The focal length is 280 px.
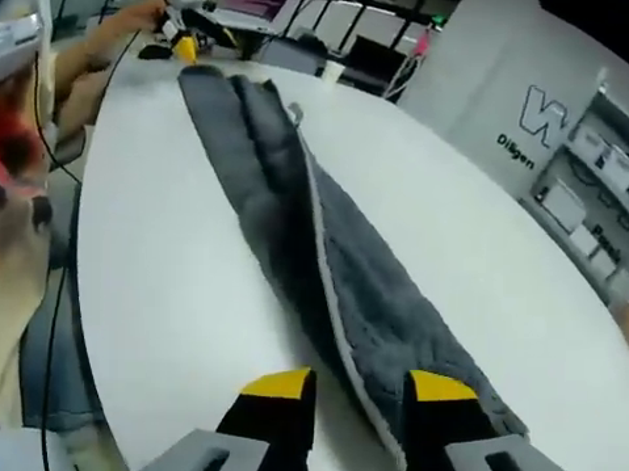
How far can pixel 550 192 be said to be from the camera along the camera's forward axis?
62.73 inches

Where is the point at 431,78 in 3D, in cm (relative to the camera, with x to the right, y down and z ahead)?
(115.5, -166.5, 237.2)

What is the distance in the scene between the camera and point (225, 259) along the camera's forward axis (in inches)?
7.55

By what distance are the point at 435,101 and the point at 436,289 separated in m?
2.819

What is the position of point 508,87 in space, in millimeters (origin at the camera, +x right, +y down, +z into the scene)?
(1814, -1485, 1920)

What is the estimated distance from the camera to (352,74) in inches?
96.25

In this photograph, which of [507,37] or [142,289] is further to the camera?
[507,37]

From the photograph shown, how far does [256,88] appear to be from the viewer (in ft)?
1.679

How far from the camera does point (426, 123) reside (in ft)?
8.414

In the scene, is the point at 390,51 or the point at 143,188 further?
the point at 390,51

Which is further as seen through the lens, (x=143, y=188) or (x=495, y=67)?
(x=495, y=67)

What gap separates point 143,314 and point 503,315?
14.06 inches

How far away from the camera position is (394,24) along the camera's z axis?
3.154 meters

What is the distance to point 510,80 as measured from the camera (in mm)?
1890

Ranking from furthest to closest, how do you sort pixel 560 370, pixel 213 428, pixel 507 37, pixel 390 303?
1. pixel 507 37
2. pixel 560 370
3. pixel 390 303
4. pixel 213 428

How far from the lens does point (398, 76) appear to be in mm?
2540

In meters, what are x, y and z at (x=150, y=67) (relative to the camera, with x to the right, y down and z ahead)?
(-0.383, -0.375, 0.460)

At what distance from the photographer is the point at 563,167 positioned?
66.70 inches

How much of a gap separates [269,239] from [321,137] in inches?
11.24

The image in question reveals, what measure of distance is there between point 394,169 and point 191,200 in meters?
0.356

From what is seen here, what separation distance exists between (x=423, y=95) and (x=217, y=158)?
2.879m

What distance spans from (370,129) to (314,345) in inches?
22.31

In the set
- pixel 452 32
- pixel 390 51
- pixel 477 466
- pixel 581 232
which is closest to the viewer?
pixel 477 466
